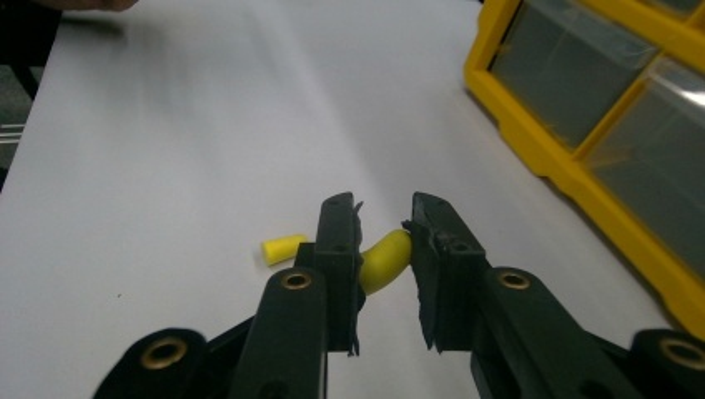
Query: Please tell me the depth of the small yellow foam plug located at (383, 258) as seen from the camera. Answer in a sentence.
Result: Along the camera's viewing axis, the small yellow foam plug located at (383, 258) is 97 millimeters out.
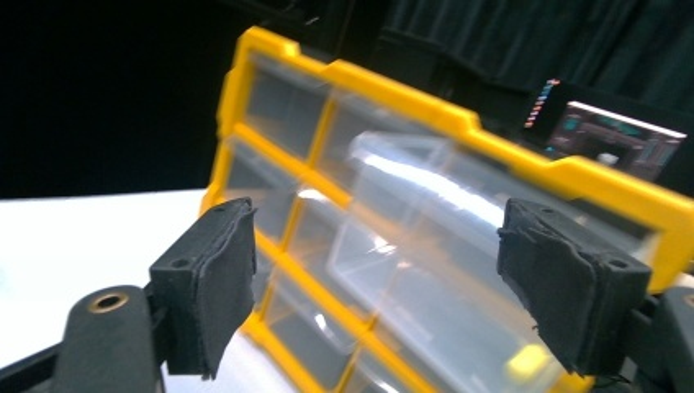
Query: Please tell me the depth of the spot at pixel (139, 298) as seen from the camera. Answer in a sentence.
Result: Along the camera's viewing axis, the spot at pixel (139, 298) is 61 millimeters out.
